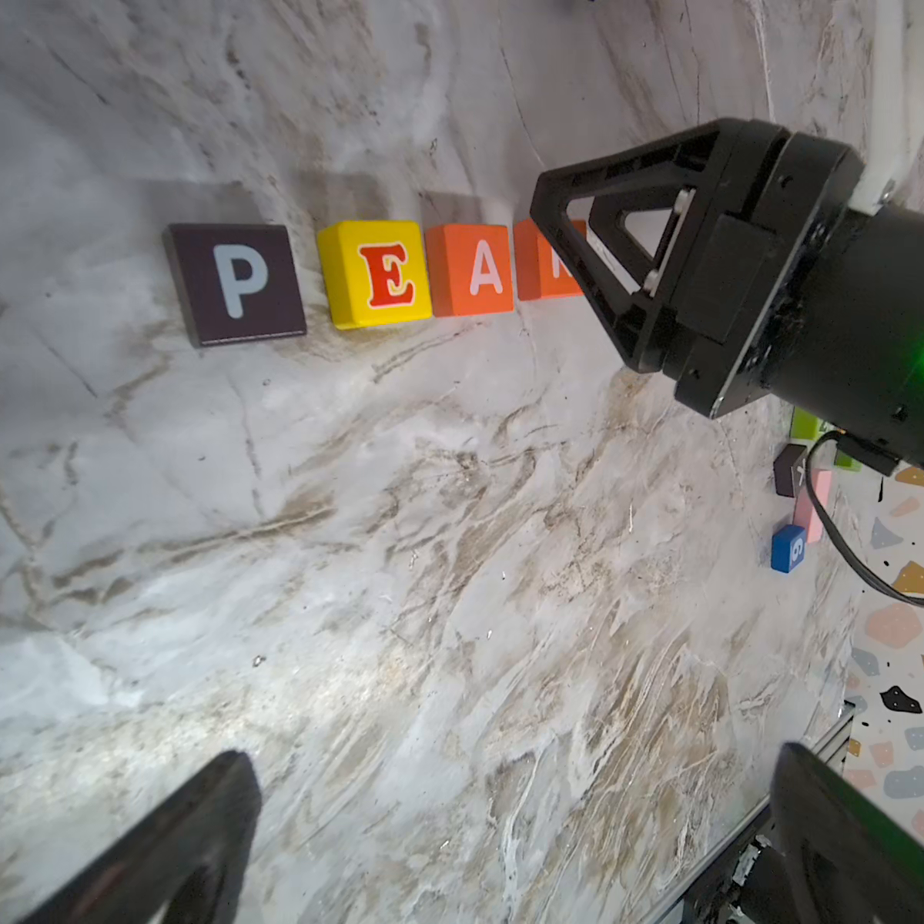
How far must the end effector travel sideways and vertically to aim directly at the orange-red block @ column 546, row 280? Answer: 0.013 m to the right; 0.060 m up
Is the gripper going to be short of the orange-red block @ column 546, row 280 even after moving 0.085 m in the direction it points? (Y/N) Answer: Y
